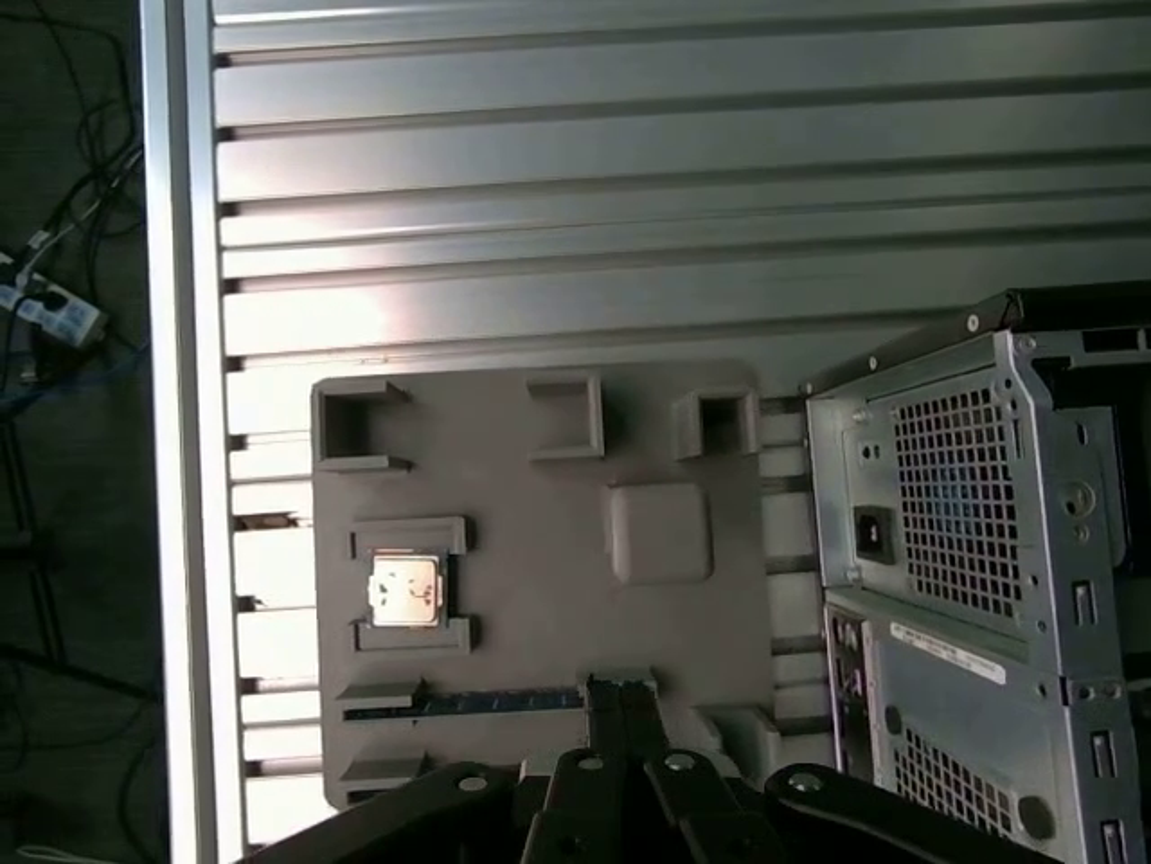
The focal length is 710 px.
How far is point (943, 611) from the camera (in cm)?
26.0
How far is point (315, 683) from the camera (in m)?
0.348
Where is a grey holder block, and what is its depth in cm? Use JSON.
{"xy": [716, 418], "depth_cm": 34.0}
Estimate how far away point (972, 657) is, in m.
0.218
